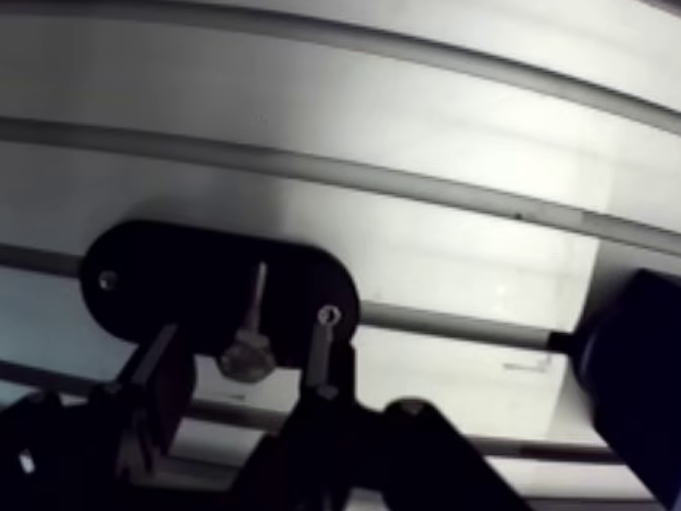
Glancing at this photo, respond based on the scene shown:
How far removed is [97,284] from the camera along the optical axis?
0.693 feet

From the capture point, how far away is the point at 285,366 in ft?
0.713

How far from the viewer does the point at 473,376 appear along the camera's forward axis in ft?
0.775

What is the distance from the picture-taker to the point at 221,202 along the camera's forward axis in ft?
0.717

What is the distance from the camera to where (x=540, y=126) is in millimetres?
218

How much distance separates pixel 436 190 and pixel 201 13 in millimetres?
111

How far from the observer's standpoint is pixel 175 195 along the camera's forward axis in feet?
0.712

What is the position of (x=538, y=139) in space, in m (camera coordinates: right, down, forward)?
(0.074, -0.044, 0.219)

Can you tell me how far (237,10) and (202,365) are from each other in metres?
0.135

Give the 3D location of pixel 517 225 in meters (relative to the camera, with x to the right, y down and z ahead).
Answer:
(0.067, -0.012, 0.225)

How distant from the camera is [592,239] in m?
0.227

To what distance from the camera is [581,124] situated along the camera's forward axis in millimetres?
218

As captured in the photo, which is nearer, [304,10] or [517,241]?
[304,10]

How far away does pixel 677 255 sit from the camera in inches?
9.25

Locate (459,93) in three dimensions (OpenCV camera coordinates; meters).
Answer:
(0.043, -0.059, 0.214)

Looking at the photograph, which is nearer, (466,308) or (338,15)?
(338,15)

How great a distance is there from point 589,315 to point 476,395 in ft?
0.187

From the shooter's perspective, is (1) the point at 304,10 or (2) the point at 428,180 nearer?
(1) the point at 304,10

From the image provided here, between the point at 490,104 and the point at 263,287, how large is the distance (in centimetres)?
10.6

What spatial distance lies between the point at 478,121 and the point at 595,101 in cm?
5.3
